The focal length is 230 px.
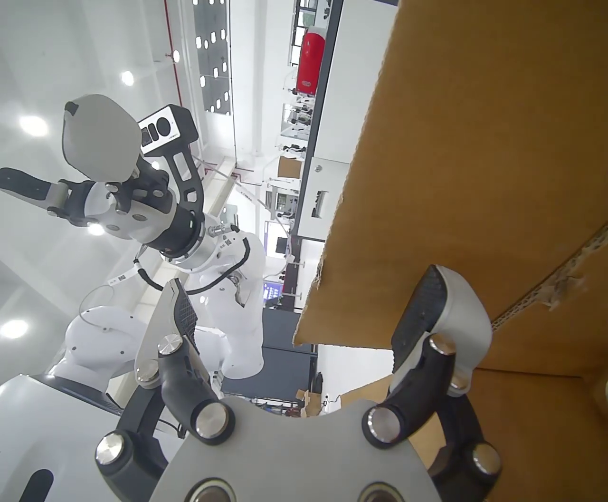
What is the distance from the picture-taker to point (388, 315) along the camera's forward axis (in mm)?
148

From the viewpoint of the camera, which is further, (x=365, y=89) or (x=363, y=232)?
(x=365, y=89)

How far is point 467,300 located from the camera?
0.078m

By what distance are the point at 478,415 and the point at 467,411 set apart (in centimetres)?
11.7

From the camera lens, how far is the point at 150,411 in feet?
0.262

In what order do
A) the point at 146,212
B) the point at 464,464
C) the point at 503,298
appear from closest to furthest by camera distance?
the point at 464,464 → the point at 503,298 → the point at 146,212

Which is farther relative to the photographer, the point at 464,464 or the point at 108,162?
the point at 108,162

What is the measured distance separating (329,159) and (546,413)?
0.654 m

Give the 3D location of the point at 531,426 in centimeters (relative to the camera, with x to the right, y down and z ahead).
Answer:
(16.1, 12.0, 14.7)

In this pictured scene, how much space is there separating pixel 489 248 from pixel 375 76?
0.576 meters

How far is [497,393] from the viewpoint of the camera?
0.162m

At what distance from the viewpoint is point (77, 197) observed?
0.198 metres

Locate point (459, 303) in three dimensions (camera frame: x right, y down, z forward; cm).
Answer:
(5.4, 1.7, 7.7)

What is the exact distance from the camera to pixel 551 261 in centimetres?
11.0

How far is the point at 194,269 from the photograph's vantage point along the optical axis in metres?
0.300

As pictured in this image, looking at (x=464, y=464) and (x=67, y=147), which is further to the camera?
(x=67, y=147)

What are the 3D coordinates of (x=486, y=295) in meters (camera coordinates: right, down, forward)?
(0.107, 0.025, 0.129)

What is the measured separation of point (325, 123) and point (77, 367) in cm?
71.1

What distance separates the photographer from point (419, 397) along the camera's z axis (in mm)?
66

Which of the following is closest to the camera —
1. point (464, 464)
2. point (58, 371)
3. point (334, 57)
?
point (464, 464)

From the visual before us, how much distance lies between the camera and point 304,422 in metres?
0.065

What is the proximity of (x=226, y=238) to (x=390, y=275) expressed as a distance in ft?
0.750
